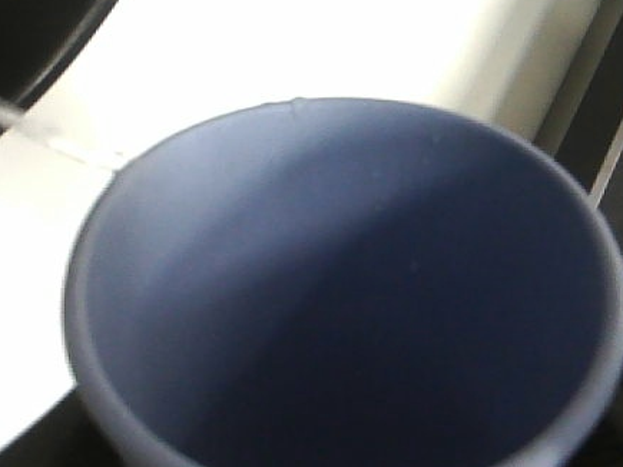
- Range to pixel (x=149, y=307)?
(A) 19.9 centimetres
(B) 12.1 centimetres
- B
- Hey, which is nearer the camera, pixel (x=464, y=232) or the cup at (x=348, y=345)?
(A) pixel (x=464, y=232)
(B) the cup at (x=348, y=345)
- A
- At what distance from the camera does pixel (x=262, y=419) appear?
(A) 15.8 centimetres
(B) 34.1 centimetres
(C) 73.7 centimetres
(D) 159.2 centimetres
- A
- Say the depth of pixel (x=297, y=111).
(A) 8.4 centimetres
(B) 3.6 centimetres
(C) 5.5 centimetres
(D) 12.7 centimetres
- D
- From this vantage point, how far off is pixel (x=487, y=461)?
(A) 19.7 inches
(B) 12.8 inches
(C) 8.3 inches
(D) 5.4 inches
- D
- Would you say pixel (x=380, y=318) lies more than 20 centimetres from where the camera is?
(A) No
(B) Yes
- A
